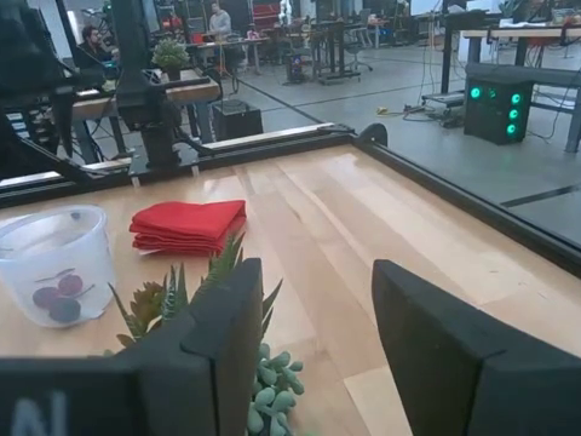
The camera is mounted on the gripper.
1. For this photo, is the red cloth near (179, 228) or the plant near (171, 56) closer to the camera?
the red cloth
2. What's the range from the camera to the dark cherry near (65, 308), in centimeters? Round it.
around 37 cm
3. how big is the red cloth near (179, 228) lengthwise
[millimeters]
around 139 mm
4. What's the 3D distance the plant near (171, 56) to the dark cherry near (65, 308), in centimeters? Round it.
around 240 cm
